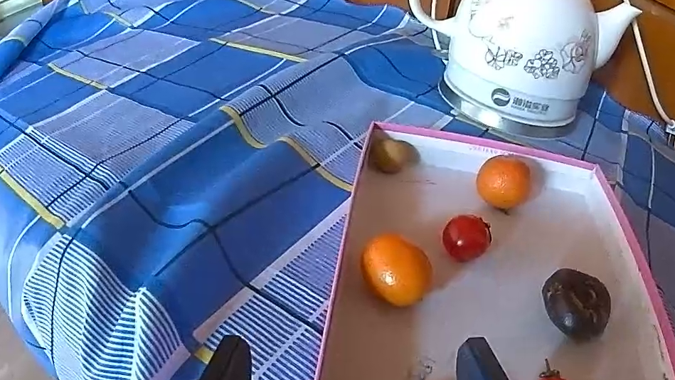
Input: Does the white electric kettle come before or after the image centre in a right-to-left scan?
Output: Before
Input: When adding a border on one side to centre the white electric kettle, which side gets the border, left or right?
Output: Right
